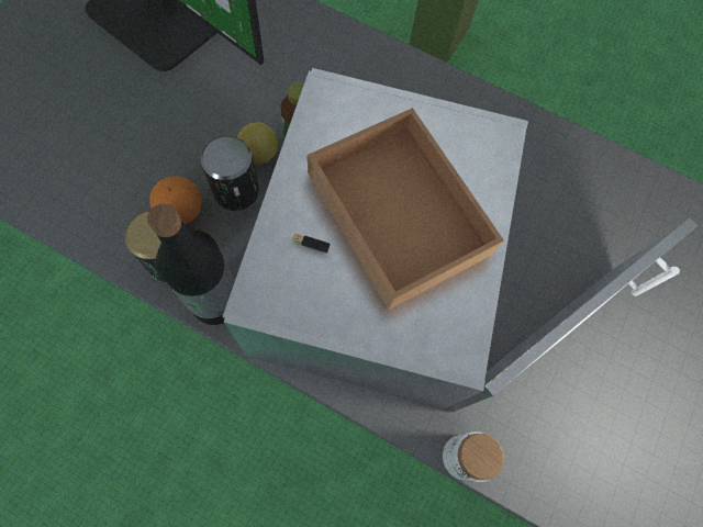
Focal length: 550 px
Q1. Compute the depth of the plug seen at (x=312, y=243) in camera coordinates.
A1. around 64.3 cm

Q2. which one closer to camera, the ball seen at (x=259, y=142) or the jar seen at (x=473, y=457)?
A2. the jar

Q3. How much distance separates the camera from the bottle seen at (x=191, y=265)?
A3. around 62.5 cm

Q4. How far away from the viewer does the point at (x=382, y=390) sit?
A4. around 77.9 cm

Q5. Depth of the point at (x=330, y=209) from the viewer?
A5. around 66.6 cm

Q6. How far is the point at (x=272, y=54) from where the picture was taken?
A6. around 100.1 cm

